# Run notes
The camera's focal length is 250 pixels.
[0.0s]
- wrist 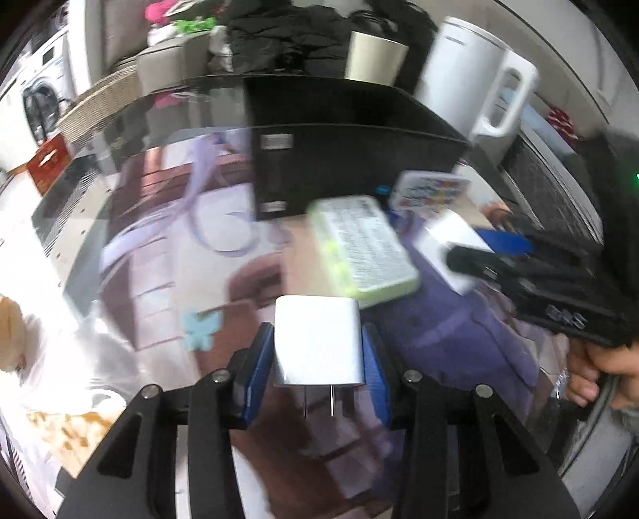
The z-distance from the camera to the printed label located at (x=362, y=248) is 146 mm.
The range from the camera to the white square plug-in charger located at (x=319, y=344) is 101 mm.
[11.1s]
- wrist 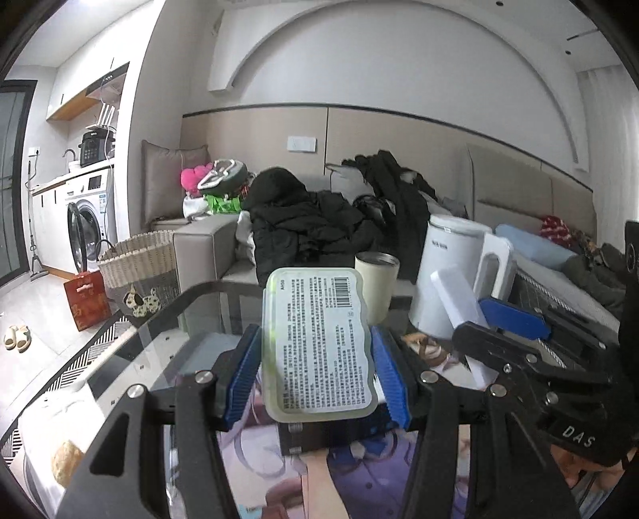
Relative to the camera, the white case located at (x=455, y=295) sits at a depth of 128 mm.
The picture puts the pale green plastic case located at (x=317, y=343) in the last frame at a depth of 110 mm.
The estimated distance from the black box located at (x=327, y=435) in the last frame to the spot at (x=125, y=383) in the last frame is 291 mm.
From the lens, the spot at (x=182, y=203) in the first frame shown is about 168 mm away.
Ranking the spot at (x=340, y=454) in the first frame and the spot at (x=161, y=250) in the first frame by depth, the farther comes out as the spot at (x=161, y=250) in the first frame.
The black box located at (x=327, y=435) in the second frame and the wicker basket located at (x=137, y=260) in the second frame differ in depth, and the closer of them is the black box.
